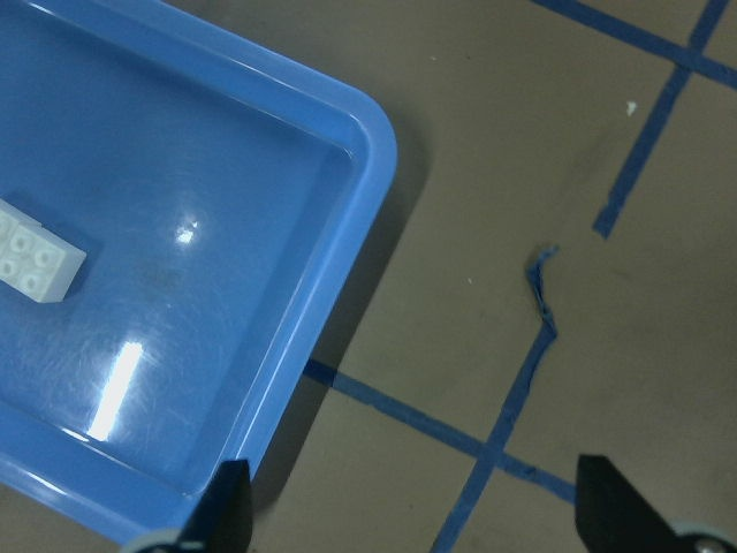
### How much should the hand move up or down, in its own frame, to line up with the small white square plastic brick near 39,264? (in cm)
Up by 5.0cm.

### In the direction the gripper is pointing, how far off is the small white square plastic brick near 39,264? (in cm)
13.6cm.

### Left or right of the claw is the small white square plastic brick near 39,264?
Left.

